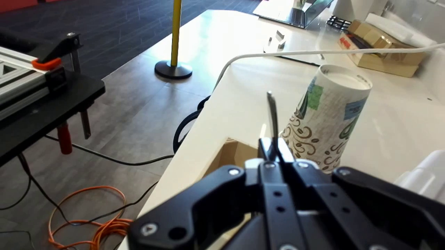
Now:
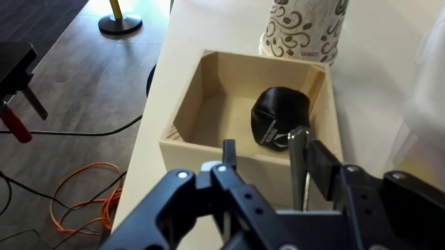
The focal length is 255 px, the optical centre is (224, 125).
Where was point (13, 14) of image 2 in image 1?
[91, 40]
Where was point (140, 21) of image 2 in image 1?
[190, 72]
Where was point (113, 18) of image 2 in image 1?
[169, 64]
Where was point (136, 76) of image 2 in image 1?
[171, 118]
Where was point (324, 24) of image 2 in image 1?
[328, 143]
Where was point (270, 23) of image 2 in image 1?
[287, 127]
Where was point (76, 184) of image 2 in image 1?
[82, 201]
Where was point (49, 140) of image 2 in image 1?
[76, 151]
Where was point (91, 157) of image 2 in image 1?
[105, 179]
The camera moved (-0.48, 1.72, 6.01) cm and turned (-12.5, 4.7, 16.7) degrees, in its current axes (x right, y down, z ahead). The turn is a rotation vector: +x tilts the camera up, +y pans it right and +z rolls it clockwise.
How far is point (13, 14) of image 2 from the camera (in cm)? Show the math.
Same point in image 1: (91, 40)
Lens distortion: small
Without the rotation = (91, 40) rotated by (12.5, -4.7, -16.7) degrees = (19, 20)
Parallax in x = 19 - 13 = 6 px, too small to triangulate
Depth ~ 212.6 cm
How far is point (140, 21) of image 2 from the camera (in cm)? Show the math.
Same point in image 1: (190, 72)
Lens distortion: small
Without the rotation = (190, 72) rotated by (12.5, -4.7, -16.7) degrees = (142, 26)
Parallax in y = 26 - 21 = 5 px, too small to triangulate
Depth ~ 203.3 cm
